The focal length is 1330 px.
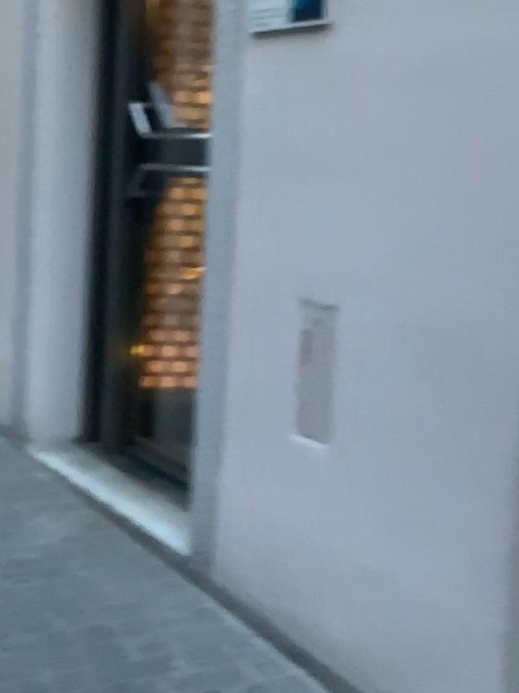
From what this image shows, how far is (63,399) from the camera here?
4781 mm

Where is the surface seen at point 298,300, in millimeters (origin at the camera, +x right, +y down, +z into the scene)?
(92, -108, 3115)

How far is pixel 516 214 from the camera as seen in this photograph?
2.40 meters

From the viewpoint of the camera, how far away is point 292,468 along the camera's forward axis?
10.3 ft

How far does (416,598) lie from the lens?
2.70 m

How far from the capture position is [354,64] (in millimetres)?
2875

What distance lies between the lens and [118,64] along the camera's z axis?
453cm

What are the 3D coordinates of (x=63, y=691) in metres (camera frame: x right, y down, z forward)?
(-0.42, 0.73, 2.88)

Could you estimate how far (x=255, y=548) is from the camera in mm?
3303

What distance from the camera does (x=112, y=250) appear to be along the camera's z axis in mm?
4711

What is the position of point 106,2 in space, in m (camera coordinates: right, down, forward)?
(-0.53, -1.18, 4.54)

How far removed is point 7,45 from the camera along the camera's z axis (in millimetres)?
4856
